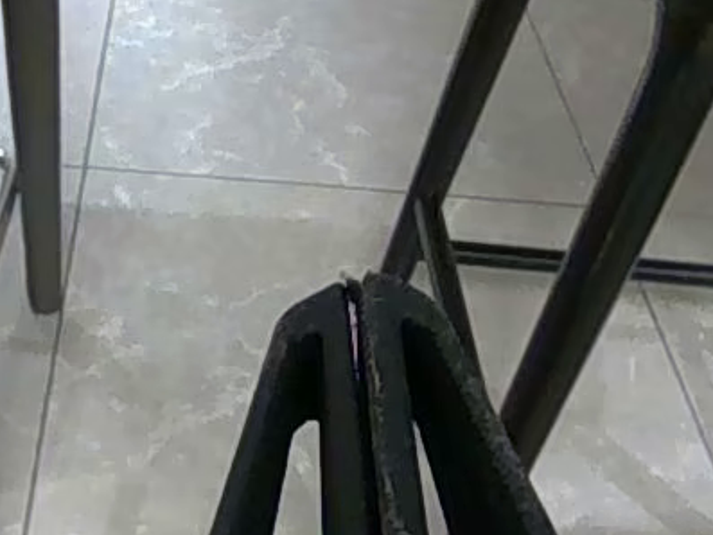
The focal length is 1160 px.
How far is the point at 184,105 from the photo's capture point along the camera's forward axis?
1.44 m

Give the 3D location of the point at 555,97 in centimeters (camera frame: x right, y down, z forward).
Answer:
(26.6, -22.6, 161.0)

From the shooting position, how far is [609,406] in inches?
44.75

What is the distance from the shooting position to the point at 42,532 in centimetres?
89.7

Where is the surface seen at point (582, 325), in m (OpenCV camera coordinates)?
(0.130, 0.035, 0.684)

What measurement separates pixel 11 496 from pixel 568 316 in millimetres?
497

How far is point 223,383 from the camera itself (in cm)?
106.7

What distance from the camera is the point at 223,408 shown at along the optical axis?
1044mm

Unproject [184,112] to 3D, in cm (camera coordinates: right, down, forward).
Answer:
(-21.5, -18.9, 142.8)

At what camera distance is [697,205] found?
4.780ft

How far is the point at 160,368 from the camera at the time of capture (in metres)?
1.06

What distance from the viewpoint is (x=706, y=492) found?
1.06m

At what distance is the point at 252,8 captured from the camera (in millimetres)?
1674
